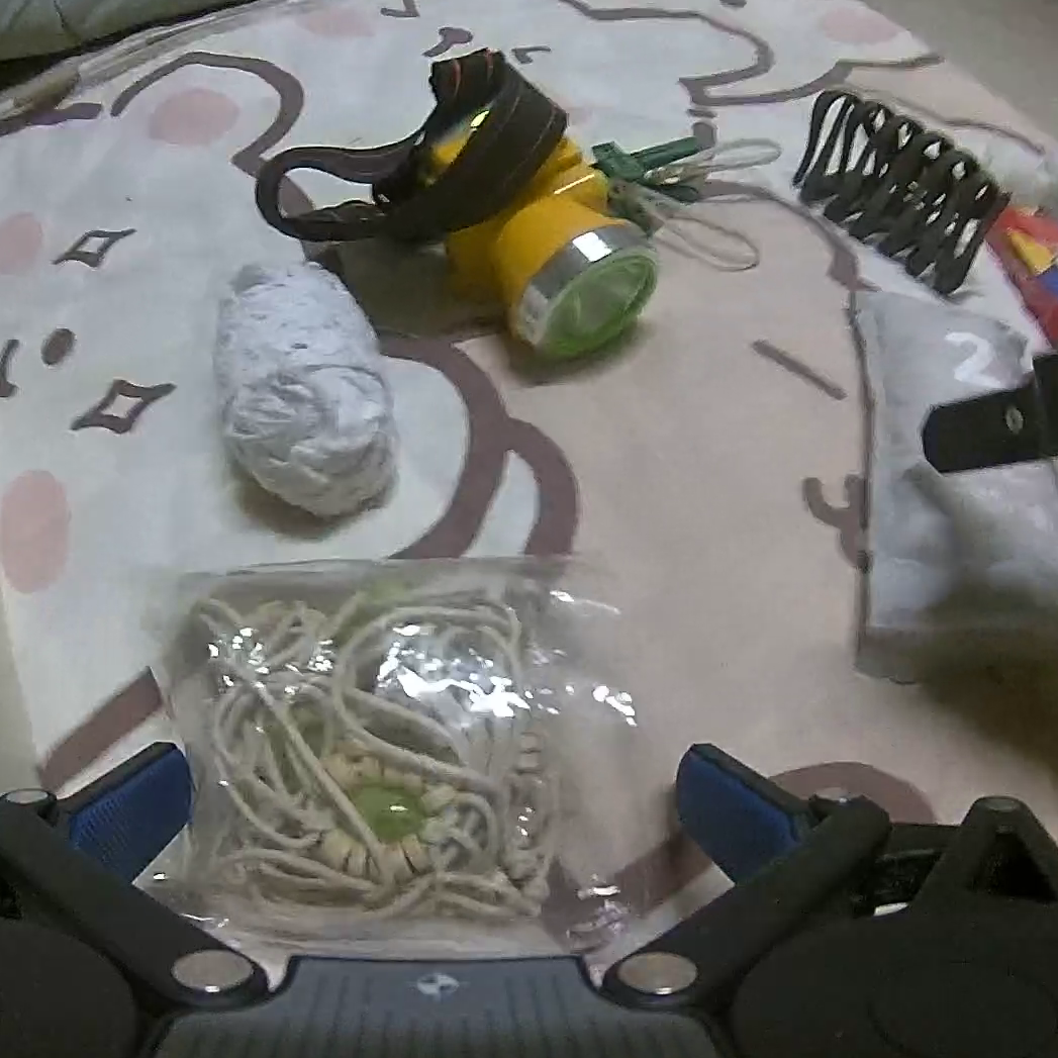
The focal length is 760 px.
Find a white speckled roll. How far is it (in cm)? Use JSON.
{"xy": [304, 392], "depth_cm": 18.1}
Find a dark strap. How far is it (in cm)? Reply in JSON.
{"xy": [523, 127], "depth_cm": 19.4}
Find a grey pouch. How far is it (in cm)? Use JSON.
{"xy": [972, 561], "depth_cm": 18.2}
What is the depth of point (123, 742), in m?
0.178
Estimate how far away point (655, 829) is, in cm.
16.0
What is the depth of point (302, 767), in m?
0.143
